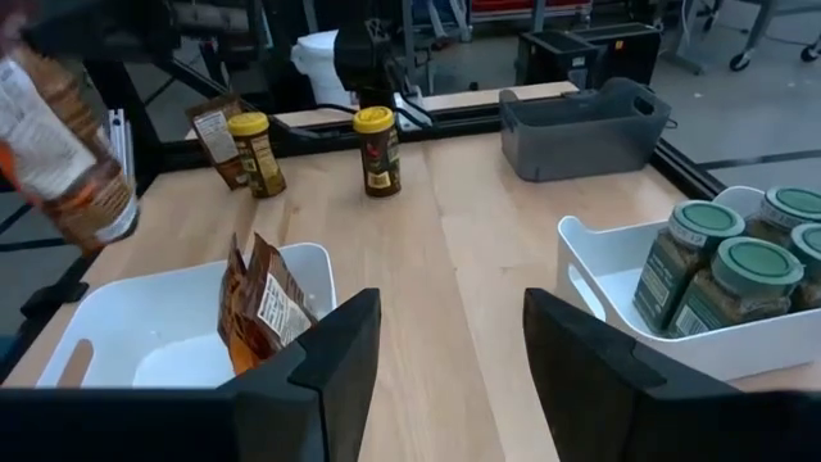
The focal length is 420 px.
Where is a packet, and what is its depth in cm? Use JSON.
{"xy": [209, 116], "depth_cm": 54.1}
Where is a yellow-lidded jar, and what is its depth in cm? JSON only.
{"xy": [249, 123], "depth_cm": 50.9}
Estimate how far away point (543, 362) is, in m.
0.09
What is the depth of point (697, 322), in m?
0.29
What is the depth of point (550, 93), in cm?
78.2
